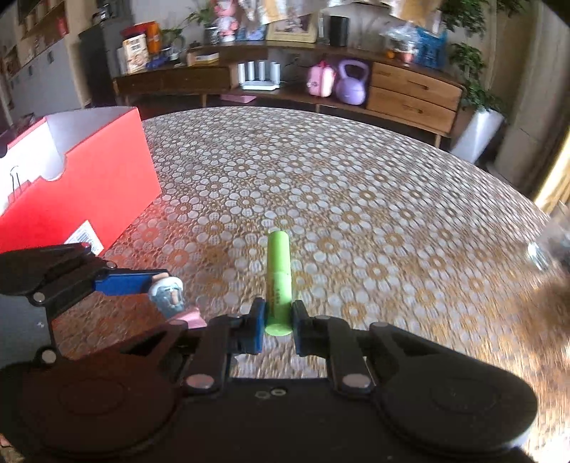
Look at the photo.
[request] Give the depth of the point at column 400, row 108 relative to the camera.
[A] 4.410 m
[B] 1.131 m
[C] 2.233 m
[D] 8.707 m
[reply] [B] 1.131 m
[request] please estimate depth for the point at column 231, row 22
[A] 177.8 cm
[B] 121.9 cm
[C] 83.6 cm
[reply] [B] 121.9 cm
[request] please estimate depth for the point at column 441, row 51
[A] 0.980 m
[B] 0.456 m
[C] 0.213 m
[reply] [A] 0.980 m
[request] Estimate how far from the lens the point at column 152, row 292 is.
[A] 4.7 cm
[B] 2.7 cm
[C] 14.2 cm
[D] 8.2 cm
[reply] [C] 14.2 cm
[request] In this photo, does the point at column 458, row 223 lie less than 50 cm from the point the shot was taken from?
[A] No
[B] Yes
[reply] [B] Yes
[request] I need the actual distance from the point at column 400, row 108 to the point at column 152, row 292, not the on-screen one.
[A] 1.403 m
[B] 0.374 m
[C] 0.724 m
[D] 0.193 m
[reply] [A] 1.403 m
